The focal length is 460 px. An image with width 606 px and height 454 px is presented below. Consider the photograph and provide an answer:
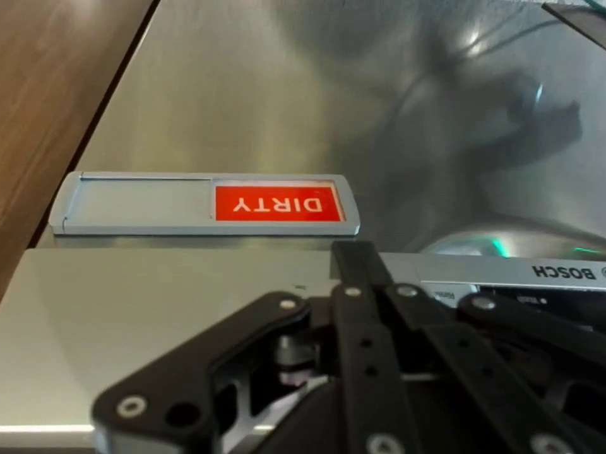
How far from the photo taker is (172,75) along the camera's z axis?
417 mm

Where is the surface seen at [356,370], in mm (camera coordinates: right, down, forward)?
(10, 28, 90)

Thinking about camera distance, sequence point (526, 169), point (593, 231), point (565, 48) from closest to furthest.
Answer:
point (593, 231) → point (526, 169) → point (565, 48)

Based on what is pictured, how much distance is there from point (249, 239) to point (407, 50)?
387mm

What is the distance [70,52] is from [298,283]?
36.6cm

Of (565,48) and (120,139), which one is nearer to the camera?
(120,139)

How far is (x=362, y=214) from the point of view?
0.969ft

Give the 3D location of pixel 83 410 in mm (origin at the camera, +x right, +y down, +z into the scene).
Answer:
(-88, 74, 179)

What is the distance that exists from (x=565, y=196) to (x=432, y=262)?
160mm

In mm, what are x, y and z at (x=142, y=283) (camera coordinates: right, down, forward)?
(-80, 28, 223)

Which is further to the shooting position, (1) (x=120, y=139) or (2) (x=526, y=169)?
(2) (x=526, y=169)

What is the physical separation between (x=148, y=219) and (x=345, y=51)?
0.354 meters

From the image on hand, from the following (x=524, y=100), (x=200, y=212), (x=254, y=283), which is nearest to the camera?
(x=254, y=283)

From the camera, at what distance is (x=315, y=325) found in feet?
0.400

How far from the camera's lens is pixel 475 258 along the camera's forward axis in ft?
0.853

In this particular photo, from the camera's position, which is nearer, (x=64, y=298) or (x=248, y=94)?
(x=64, y=298)

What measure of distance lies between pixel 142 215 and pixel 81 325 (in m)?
0.074

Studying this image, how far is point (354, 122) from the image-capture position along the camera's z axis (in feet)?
1.289

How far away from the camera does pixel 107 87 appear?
1.307 ft

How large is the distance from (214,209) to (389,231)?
0.107 m

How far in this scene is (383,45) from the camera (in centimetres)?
55.4

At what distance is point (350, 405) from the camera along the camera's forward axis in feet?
0.256

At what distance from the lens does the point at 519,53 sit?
600 mm
